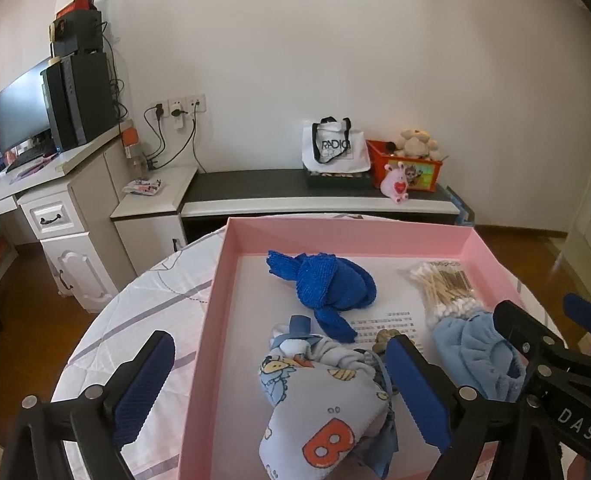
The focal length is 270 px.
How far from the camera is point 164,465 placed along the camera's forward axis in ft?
0.467

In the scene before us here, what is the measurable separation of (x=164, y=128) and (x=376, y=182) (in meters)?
1.068

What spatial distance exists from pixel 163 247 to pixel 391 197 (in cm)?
103.5

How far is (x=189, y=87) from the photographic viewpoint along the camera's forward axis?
1.075m

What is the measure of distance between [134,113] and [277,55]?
2.460ft

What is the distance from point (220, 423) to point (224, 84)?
4.202ft

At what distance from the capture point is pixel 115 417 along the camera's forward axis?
5.2 centimetres

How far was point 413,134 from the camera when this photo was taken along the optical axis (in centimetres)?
124.6

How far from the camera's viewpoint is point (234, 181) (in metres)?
1.282

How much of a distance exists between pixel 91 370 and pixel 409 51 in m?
1.512

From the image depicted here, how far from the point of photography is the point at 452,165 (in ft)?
4.502

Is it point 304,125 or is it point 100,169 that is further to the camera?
point 304,125

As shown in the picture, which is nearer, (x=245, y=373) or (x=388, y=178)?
(x=245, y=373)

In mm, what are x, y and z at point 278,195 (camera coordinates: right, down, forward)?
(-72, -195, 1180)

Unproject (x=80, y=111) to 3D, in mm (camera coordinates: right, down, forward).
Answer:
(-865, -557, 777)

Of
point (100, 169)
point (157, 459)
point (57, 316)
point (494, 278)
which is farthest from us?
point (57, 316)

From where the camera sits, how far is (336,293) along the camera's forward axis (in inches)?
9.64

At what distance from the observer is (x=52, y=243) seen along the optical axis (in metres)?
0.825

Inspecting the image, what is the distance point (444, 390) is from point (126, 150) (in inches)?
55.74

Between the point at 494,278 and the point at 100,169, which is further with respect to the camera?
the point at 100,169

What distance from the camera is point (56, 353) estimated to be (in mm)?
953

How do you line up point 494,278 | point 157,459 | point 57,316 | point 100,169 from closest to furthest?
point 157,459
point 494,278
point 100,169
point 57,316

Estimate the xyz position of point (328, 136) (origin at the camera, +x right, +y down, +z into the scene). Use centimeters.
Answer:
(14.9, -46.3, 115.7)
